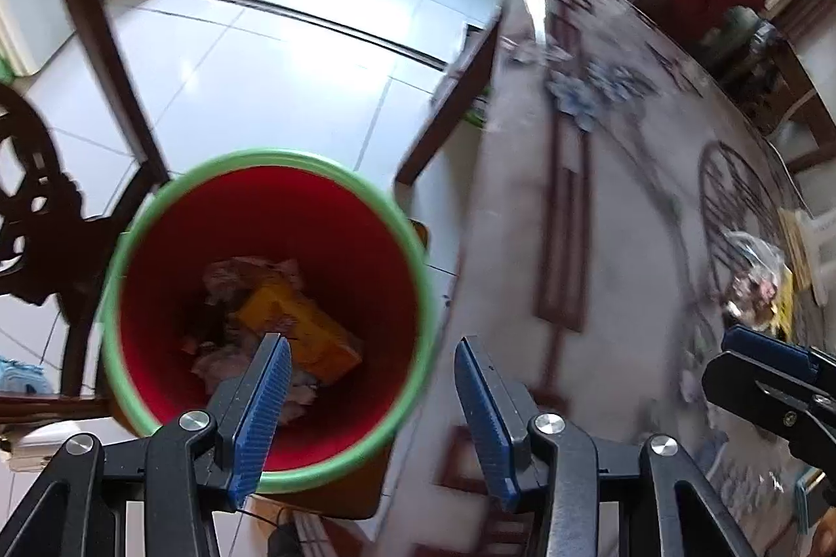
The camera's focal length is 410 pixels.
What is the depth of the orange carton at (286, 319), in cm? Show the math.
Real size ≈ 13.3 cm
Edges: (252, 293), (350, 369)
Apparent size = √((350 − 252)² + (369 − 293)²) = 124 px
Distance from the camera = focal length × real size / apparent size = 410 × 13.3 / 124 = 44.0 cm
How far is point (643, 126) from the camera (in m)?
0.342
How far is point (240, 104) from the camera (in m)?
1.111
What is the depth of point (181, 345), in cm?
38.6
